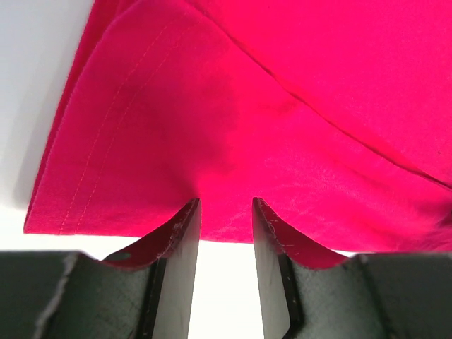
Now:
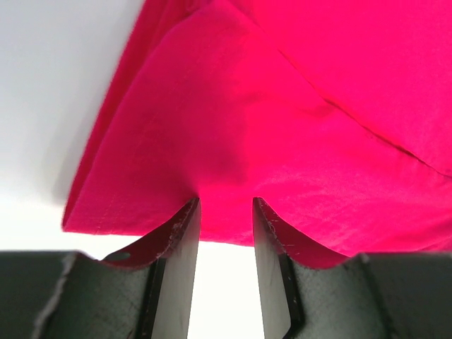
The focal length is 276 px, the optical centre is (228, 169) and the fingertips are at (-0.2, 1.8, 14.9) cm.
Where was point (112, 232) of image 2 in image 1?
[77, 232]
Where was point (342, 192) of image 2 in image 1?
[316, 184]
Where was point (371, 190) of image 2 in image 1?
[342, 183]
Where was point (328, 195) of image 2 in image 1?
[301, 187]
